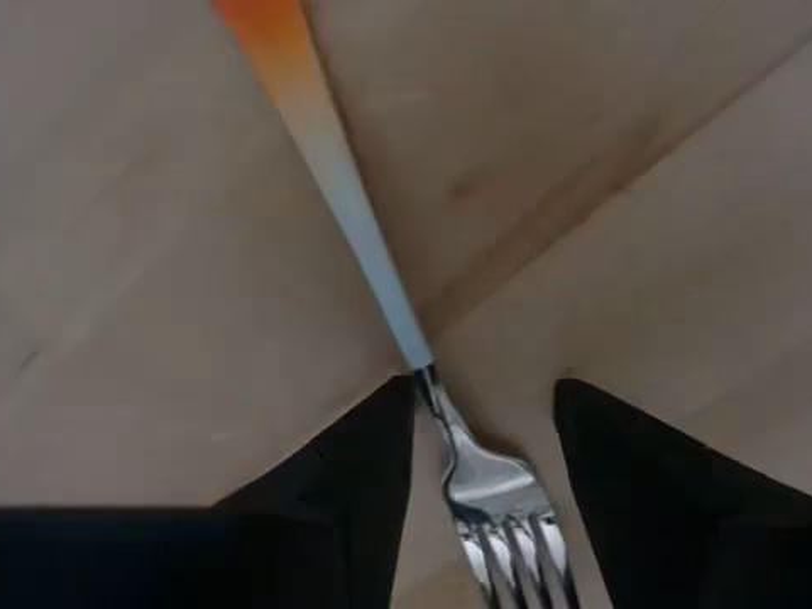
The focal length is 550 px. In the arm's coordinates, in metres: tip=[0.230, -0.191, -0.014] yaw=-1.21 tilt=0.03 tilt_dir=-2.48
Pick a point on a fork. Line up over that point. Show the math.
Fork: pixel (496, 496)
Where the gripper would land: (494, 399)
Error right in the image ≈ 0.001 m
Error up in the image ≈ -0.022 m
Image right, in the arm's axes = (cos(yaw), sin(yaw)) = (cos(-1.21), sin(-1.21)) = (0.353, -0.936)
Image up, in the arm's axes = (-sin(yaw), cos(yaw)) = (0.936, 0.353)
Move = error right · image right + error up · image up = 0.001 · (0.353, -0.936) + (-0.022) · (0.936, 0.353) = (-0.020, -0.009) m
Goal = tip + move = (0.230, -0.191) + (-0.020, -0.009) = (0.210, -0.200) m
Length of the move = √((-0.020)² + (-0.009)²) = 0.022 m
Lined up to begin with (within 0.02 m)? 0.022 ≥ 0.02, so no
